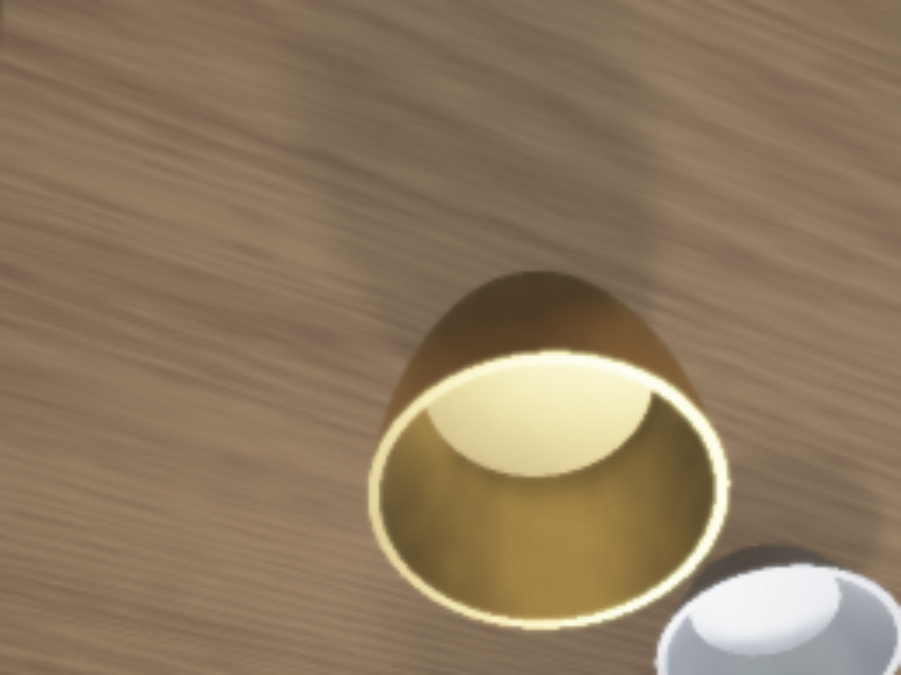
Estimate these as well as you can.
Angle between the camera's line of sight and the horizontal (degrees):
59
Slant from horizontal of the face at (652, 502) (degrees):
81
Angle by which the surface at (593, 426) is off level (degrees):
0
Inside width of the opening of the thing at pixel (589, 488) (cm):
5.9
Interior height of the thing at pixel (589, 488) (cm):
3.7
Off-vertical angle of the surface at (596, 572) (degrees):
4
